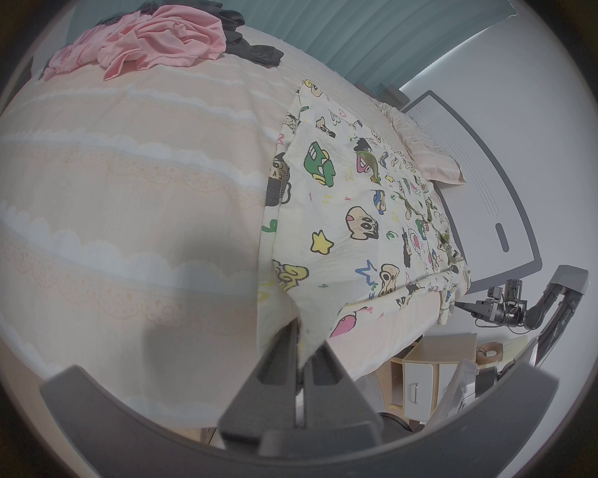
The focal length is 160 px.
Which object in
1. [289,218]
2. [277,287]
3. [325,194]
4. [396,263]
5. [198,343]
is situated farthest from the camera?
[396,263]

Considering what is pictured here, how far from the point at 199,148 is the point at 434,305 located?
39.7 cm

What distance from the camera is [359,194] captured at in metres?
0.179

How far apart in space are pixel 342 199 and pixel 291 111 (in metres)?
0.139

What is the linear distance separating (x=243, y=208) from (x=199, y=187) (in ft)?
0.104

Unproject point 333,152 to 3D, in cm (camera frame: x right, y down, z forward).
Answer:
(3.9, -9.8, 16.8)

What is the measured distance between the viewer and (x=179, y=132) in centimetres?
9.4

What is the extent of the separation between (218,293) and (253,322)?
0.025m

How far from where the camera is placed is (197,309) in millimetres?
69

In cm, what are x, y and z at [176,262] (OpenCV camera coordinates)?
(-6.3, 1.2, 7.1)

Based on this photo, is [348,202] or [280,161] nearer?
[280,161]

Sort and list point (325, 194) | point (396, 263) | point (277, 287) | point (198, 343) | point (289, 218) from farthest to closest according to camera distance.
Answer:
point (396, 263), point (325, 194), point (289, 218), point (277, 287), point (198, 343)

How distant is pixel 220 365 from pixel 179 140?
14.9cm

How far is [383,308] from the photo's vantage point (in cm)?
13.2

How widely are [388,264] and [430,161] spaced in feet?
2.676

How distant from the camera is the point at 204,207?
8.9 cm

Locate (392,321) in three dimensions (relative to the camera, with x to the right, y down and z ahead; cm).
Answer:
(10.3, 9.0, 15.0)

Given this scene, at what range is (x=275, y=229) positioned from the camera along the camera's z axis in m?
0.108

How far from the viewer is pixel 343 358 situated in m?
0.106

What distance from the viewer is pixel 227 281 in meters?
0.082

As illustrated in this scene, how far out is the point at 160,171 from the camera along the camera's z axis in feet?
0.259

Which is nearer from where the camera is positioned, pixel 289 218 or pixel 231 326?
pixel 231 326

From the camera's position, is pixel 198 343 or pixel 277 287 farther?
pixel 277 287
